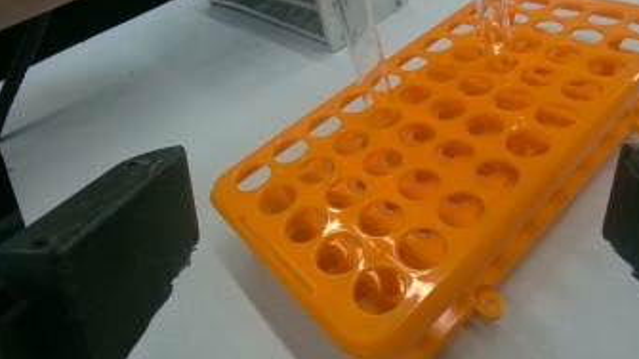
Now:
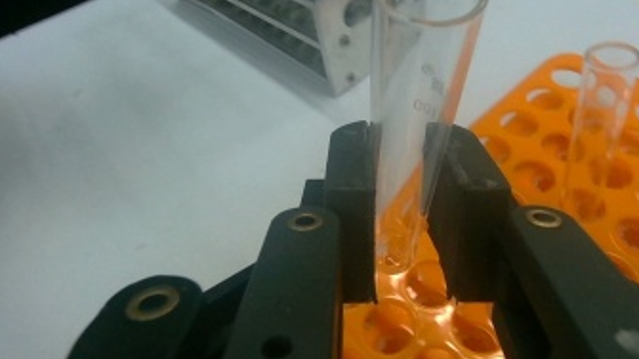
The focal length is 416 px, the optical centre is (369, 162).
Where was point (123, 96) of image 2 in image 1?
[166, 70]
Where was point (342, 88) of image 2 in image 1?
[339, 45]
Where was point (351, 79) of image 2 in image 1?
[346, 38]
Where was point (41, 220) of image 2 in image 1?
[103, 150]
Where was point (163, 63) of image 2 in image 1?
[197, 47]
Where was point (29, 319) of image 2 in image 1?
hidden
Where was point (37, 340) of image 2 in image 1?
hidden
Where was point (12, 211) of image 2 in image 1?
[82, 147]
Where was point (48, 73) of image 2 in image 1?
[109, 62]
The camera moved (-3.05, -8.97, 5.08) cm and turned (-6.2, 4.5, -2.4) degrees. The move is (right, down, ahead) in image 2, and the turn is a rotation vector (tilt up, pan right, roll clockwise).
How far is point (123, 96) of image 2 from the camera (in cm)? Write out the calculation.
Same point in image 1: (166, 70)
Lens distortion: small
Without the rotation = (166, 70) rotated by (6.2, -4.5, 2.4) degrees = (122, 6)
Disparity in y = 6 - 96 = -90 px
Pixels from centre = 6 - 162 = -156 px
Depth = (focal length * move down - pixels from centre * move ahead) / disparity = (416 * (-8.97) - (-156) * 5.08) / (-90) = (-3731.52 - (-792.48)) / (-90) = -2939.04 / (-90) = 32.7 cm
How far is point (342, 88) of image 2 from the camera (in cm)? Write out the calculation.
Same point in image 1: (339, 45)
Lens distortion: small
Without the rotation = (339, 45) rotated by (6.2, -4.5, 2.4) degrees = (310, -8)
Disparity in y = -8 - 88 = -96 px
Pixels from centre = -8 - 162 = -170 px
Depth = (focal length * move down - pixels from centre * move ahead) / disparity = (416 * (-8.97) - (-170) * 5.08) / (-96) = (-3731.52 - (-863.6)) / (-96) = -2867.92 / (-96) = 29.9 cm
